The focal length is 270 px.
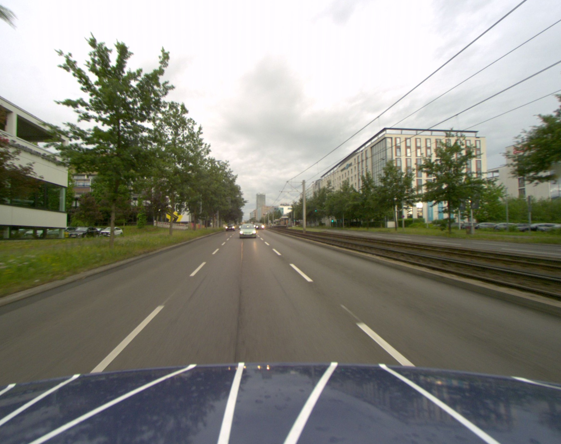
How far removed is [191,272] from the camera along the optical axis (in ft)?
30.2

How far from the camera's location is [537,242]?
2403cm

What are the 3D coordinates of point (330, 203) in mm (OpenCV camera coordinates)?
(12448, -4864, 76220)

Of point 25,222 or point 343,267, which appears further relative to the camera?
point 25,222

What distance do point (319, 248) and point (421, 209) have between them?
69.3 metres

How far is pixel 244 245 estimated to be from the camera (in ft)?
63.4

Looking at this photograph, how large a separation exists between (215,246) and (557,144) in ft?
77.1

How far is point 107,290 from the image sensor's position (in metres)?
6.62

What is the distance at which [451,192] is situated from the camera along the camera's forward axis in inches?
1376

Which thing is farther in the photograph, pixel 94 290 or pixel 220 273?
pixel 220 273

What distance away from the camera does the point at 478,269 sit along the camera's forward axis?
10.3 meters

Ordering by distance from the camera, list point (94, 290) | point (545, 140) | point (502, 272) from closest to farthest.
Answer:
point (94, 290) → point (502, 272) → point (545, 140)

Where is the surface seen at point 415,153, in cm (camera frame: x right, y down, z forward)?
(3403, -1779, 7748)

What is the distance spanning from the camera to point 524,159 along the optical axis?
81.1ft

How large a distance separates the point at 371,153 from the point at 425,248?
71.9 m

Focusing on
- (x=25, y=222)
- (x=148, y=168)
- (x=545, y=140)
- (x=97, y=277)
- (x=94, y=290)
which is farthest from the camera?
(x=545, y=140)

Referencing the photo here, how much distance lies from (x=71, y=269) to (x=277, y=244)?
43.5 ft

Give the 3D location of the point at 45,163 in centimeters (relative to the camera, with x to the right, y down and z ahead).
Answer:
(-2047, -507, 2117)

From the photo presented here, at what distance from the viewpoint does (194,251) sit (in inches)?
636

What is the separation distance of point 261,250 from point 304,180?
24.3 meters

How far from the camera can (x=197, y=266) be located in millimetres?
10557

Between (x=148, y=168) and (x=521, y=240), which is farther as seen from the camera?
(x=521, y=240)

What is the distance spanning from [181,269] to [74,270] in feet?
11.4
